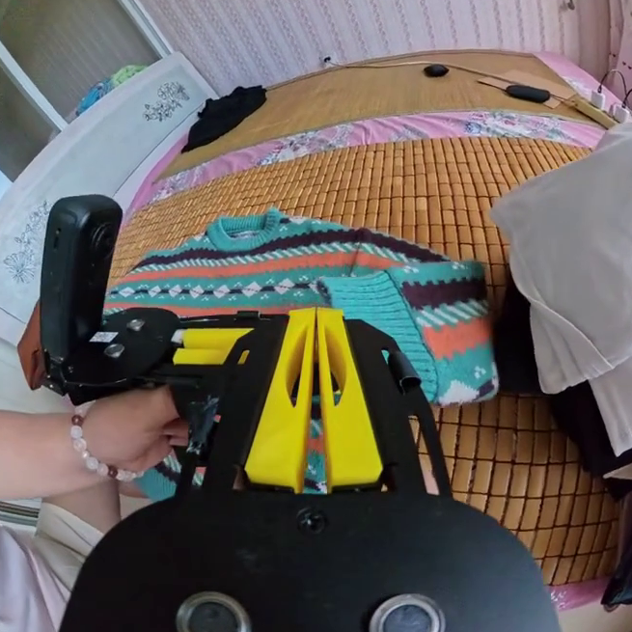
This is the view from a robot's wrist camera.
How much distance separates the camera from the point at x=480, y=166? -> 50.5 cm.
Give an estimate of the distance between the point at x=122, y=269 and the point at x=165, y=220. -> About 25.5 cm apart.
What's the depth of the point at x=170, y=128 in this frame? -> I'd say 134.2 cm.
Would the point at x=362, y=110 be farther from the viewpoint than the point at x=195, y=96? -> no
Ranking the point at x=281, y=233 and the point at x=122, y=269 by distance from the camera, which comes out farther? -> The point at x=122, y=269 sits farther back.
